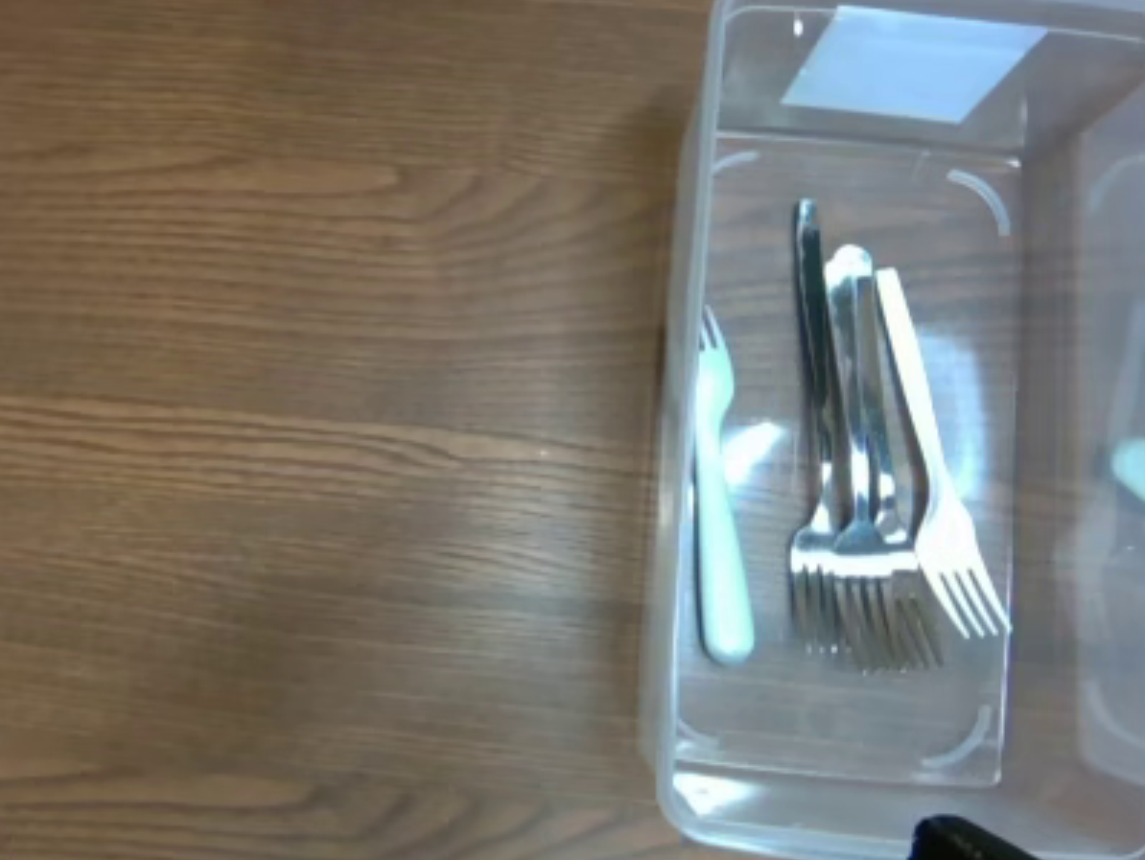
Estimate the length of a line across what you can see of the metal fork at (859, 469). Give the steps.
Actual span ≈ 17.9 cm
Endpoints: (826, 274), (894, 668)
Span in pixels = √((894 − 826)² + (668 − 274)²) = 400 px
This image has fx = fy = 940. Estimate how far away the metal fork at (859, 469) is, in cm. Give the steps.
Distance from the camera = focal length × actual span ÷ span in pixels = 940 × 17.9 ÷ 400 = 42.1 cm
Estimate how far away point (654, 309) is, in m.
0.429
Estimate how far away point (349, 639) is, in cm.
41.4
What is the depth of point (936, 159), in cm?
43.1
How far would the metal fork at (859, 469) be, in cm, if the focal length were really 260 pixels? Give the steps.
Distance from the camera = focal length × actual span ÷ span in pixels = 260 × 17.9 ÷ 400 = 11.6 cm
